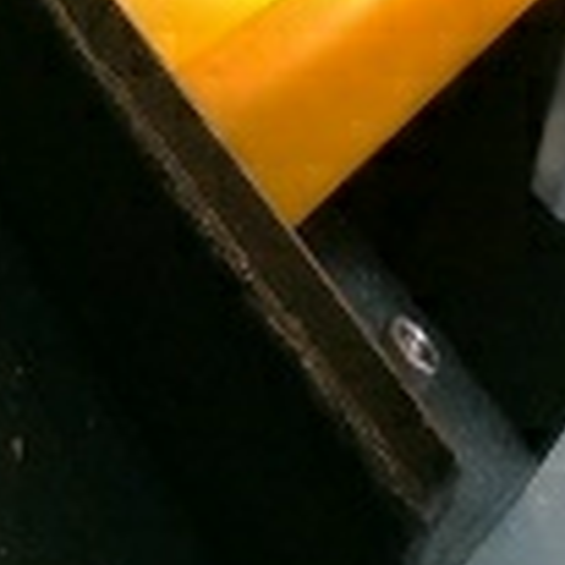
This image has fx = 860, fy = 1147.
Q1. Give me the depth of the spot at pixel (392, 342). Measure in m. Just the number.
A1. 0.13

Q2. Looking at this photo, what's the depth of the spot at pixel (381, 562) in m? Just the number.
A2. 0.06

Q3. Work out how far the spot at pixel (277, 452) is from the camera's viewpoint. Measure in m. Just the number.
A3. 0.07

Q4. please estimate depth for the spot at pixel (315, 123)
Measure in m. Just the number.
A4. 0.10

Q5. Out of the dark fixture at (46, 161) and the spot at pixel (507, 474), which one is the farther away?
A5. spot at pixel (507, 474)

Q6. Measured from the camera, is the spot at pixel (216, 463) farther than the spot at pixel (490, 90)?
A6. no

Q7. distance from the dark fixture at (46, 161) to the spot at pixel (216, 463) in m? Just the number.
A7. 0.03

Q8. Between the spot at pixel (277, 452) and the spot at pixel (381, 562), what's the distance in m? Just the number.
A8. 0.01

